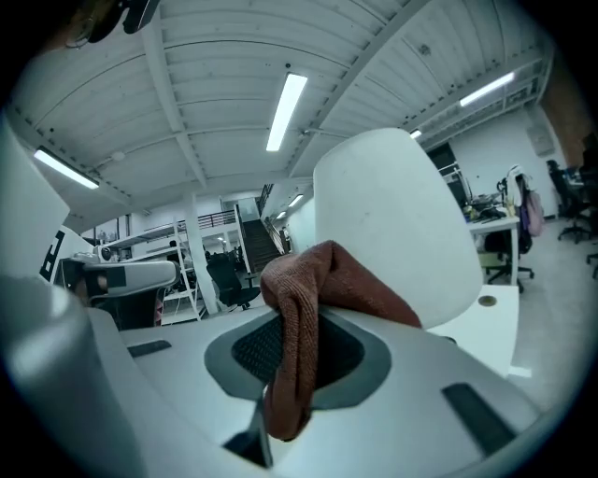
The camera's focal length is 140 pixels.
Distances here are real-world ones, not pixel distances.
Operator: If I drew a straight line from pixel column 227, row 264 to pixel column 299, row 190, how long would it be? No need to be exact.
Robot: 3.4 meters
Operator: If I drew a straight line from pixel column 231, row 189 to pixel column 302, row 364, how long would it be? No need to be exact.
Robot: 3.5 meters
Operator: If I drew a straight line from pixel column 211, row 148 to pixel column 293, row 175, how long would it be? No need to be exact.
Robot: 2.1 meters
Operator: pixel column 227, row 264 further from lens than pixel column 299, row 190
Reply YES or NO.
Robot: NO
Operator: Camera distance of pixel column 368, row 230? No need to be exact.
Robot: 0.1 meters
